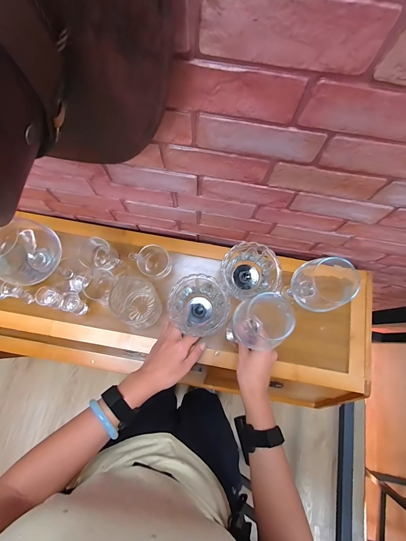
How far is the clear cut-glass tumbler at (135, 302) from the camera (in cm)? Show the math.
Edges: (108, 302), (161, 302)
Physical size ≈ 9.9 cm
Apparent size = 161 - 108 = 53 px
Focal length ≈ 270 px
Depth = focal length * physical size / apparent size = 270 * 9.9 / 53 = 50.4 cm
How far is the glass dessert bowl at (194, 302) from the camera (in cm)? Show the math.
Edges: (200, 273), (200, 338)
Physical size ≈ 10.9 cm
Apparent size = 338 - 273 = 65 px
Depth = focal length * physical size / apparent size = 270 * 10.9 / 65 = 45.3 cm
